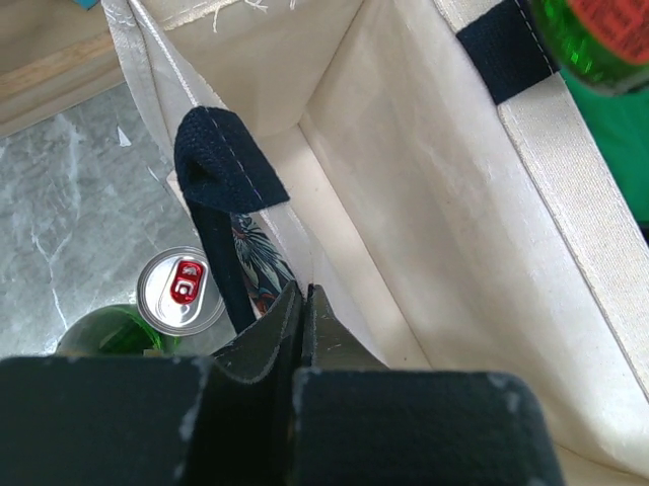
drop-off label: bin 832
[request] From where this photo was taken, how far away is the spot at (507,104)? (Unit: cm) Leave out the unit.
[reply] 17.8
[request] Tell me: the handle seen at (215,163) or the can seen at (181,290), which is nearer the camera?
[reply] handle
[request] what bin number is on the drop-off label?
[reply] the label says bin 832.
[request] Let me know whether the spot at (509,168) is farther from the camera than 10 cm. (yes/no)
[reply] Yes
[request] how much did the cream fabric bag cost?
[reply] i can't tell its price from the photo.
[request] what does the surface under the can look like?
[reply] it's a grey surface with white marble-like veins.
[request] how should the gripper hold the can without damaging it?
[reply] grip it gently around the sides so the thin metal doesn't get dented.
[request] i need the depth for the spot at (595,451)
(Unit: cm) Leave out the unit.
[reply] 22.6
